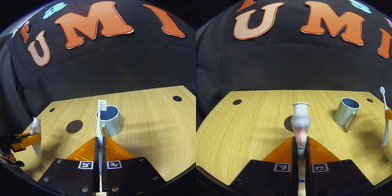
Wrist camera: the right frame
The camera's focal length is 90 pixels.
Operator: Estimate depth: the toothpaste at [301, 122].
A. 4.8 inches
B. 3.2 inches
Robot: A. 4.8 inches
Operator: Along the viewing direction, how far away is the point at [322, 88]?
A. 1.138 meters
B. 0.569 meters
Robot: B. 0.569 meters
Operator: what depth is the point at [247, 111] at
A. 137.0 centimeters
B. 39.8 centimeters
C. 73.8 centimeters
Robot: B. 39.8 centimeters
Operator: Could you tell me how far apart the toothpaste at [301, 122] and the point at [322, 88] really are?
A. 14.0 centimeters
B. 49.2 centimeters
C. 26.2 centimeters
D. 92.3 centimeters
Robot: B. 49.2 centimeters
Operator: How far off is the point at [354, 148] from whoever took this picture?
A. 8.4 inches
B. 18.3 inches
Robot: A. 8.4 inches
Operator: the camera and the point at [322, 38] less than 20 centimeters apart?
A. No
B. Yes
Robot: A. No
